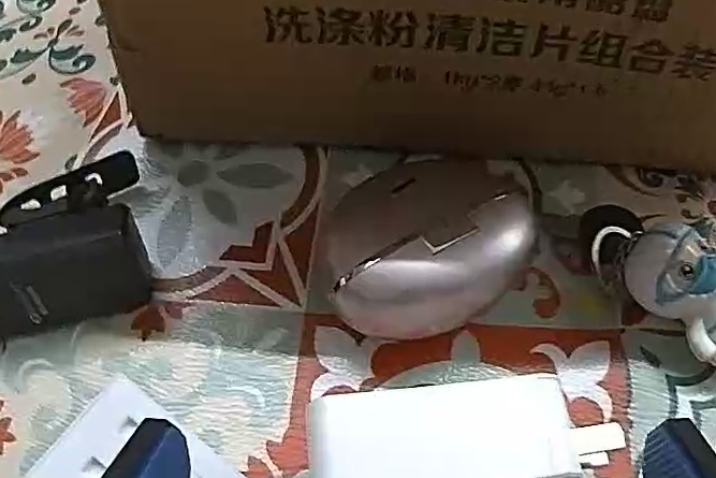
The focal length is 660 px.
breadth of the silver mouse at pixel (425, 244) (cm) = 5.9
